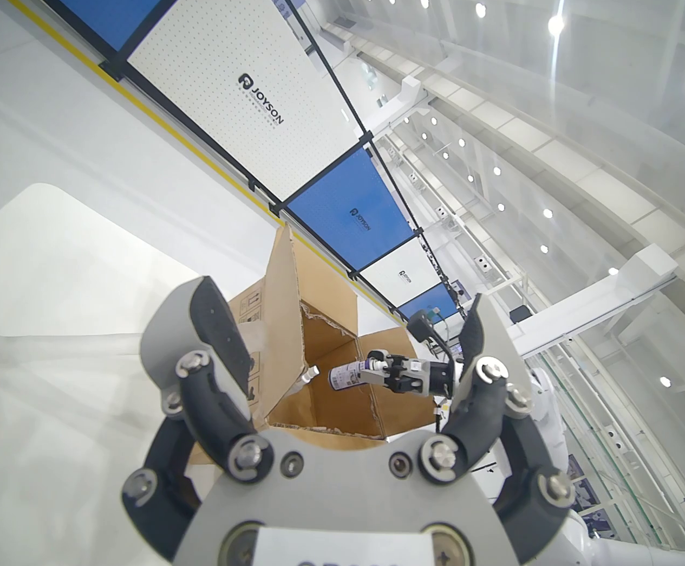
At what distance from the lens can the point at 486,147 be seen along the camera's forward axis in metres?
5.66

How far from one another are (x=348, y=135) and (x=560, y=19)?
3712mm

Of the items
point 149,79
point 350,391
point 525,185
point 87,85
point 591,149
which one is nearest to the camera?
point 350,391

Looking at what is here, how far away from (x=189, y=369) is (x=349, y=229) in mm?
2914

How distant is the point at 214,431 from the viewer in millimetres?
67

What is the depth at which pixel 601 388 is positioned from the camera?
514.1cm

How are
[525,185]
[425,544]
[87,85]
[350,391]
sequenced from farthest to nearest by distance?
1. [525,185]
2. [87,85]
3. [350,391]
4. [425,544]

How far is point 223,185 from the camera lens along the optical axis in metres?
2.04

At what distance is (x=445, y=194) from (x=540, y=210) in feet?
7.19

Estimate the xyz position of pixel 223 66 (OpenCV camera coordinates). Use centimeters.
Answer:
(-82.0, -147.8, 169.5)

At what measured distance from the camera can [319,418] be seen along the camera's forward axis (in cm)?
59.3

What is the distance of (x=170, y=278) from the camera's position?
0.48 m

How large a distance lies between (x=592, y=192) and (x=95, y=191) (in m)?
6.04

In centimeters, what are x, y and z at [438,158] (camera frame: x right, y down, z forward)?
(260.1, -338.0, 691.7)

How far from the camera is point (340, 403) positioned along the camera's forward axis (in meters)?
0.58

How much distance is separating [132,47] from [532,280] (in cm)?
734.9

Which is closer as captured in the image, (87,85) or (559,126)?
(87,85)

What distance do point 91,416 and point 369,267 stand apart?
10.727ft

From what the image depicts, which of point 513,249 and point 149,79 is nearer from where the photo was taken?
point 149,79

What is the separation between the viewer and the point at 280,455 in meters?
0.06

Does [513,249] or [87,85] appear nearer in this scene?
[87,85]

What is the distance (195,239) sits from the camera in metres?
1.47

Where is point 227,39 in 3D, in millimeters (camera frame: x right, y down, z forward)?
(-756, -1594, 1597)
